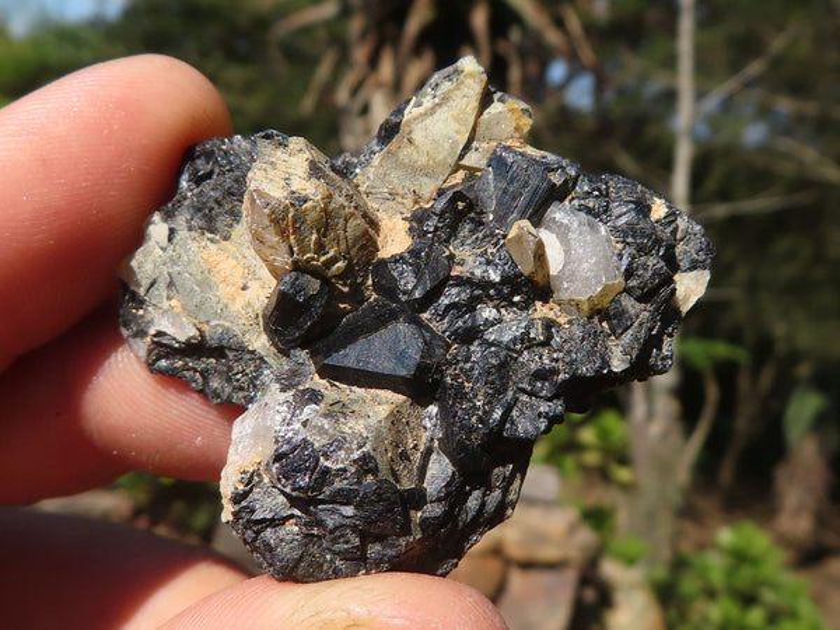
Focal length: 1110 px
how long is the white quartz crystal seen at <580, 258> actually, not in the image
In centimetres, please. -> 1.0 cm
Determine the physical width of the mineral specimen. In centimetres, please. -> 5.0 cm
the cream colored crystal seen at <426, 142>, width
In centimetres, please. -> 0.6 cm
